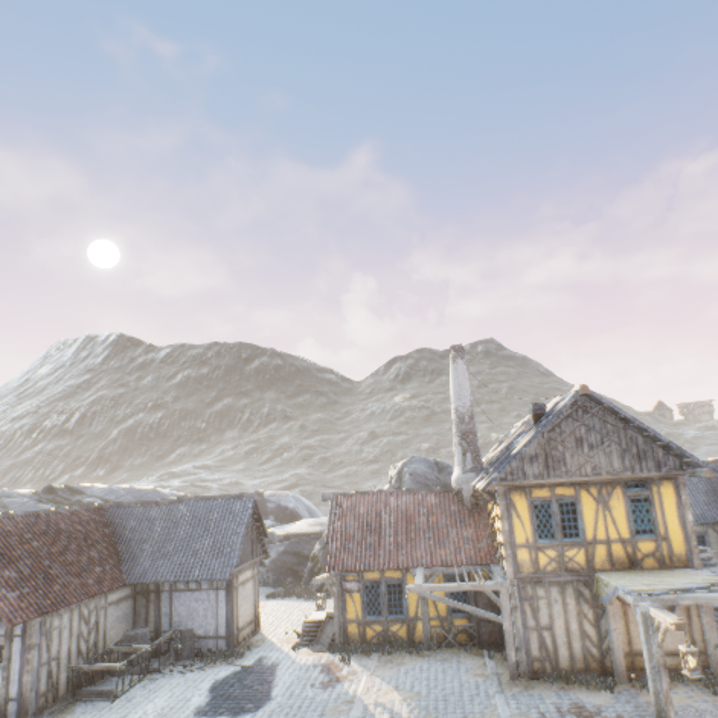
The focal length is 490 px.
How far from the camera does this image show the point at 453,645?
707 inches

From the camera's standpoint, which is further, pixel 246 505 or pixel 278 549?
pixel 278 549

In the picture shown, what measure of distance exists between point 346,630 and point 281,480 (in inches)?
2095

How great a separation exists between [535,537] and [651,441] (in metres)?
4.86

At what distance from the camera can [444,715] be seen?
12927 mm

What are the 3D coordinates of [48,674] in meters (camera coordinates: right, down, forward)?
(-9.77, 10.03, 15.22)

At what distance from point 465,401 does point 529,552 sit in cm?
761

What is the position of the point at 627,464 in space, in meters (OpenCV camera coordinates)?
(8.70, 3.50, 15.48)

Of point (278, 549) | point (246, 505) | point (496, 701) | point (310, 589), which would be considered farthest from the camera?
point (278, 549)

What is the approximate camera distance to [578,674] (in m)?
14.3

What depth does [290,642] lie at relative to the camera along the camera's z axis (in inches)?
779

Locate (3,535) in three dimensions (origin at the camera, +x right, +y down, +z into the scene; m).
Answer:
(-12.16, 6.17, 16.79)

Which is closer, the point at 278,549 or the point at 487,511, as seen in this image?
the point at 487,511

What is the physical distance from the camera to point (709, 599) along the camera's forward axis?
1184 cm

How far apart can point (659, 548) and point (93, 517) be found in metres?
22.2

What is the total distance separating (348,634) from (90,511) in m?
12.5

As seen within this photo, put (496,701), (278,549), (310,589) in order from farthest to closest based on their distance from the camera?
(278,549) → (310,589) → (496,701)

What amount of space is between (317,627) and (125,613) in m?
7.64

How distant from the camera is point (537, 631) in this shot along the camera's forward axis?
15.0 m

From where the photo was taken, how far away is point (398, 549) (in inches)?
761

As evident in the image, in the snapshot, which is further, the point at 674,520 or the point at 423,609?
the point at 423,609

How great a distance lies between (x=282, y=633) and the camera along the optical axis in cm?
2106

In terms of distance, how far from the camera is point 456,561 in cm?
1835
